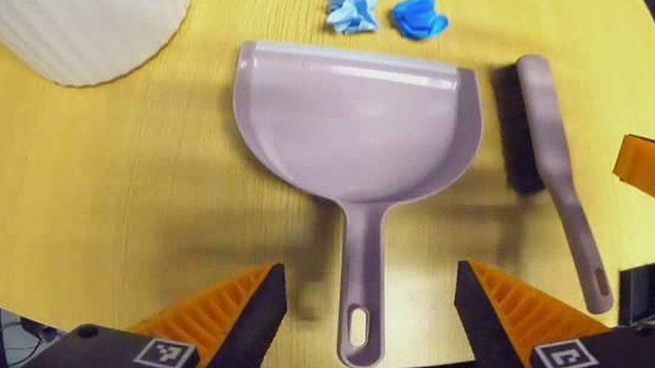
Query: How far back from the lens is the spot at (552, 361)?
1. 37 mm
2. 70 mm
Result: 2
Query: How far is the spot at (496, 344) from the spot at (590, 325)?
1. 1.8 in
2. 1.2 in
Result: 2
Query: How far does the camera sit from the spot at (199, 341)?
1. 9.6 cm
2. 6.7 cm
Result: 1
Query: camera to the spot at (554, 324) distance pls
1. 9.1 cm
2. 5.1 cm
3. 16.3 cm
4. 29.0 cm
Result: 1
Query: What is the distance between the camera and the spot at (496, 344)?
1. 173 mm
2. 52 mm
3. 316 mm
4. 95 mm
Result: 4
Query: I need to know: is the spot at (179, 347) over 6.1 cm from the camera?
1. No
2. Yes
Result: 2
